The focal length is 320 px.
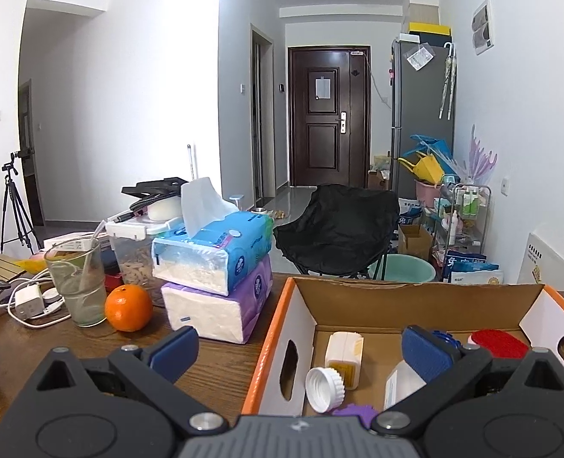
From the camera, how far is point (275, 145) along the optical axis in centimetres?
402.7

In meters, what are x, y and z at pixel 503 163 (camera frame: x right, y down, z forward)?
(1.233, -0.390, 1.463)

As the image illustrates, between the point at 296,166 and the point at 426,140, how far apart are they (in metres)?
2.601

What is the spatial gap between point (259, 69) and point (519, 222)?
133.08 inches

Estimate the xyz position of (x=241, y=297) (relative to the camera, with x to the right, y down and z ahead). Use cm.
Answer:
(-4.4, 7.4, 34.2)

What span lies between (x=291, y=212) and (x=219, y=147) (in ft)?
3.844

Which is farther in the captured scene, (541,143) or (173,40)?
(173,40)

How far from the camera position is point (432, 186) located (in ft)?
7.304

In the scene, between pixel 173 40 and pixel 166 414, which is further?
pixel 173 40

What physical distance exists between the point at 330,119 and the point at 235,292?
14.443 ft

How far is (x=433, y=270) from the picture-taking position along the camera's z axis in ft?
5.720

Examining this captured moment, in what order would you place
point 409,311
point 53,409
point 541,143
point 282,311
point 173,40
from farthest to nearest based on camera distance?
point 173,40
point 541,143
point 409,311
point 282,311
point 53,409

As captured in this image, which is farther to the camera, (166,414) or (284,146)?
(284,146)

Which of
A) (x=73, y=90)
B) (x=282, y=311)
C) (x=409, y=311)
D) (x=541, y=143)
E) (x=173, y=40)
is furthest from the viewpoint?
(x=73, y=90)

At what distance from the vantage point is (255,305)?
0.384 meters

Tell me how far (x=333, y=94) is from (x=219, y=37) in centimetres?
230.1

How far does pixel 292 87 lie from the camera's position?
433.8cm

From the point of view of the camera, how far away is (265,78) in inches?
146.58

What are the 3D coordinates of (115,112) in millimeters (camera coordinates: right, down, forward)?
(-1656, -1171, 2711)

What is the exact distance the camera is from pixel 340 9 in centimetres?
356.5

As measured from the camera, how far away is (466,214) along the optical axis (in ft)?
5.360

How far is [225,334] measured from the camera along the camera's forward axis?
348 mm

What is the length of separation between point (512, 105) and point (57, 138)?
169.16 inches
